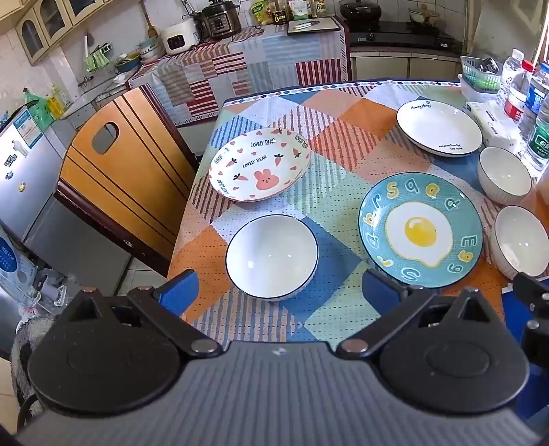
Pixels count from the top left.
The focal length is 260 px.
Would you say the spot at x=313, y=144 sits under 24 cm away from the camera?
no
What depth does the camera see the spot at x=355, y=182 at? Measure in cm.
roughly 44 cm
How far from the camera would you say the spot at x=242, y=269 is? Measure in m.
roughly 0.34 m
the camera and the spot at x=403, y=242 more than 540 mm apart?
no
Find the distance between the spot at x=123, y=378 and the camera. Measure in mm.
roughly 41 mm
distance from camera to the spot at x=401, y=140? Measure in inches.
roughly 19 in
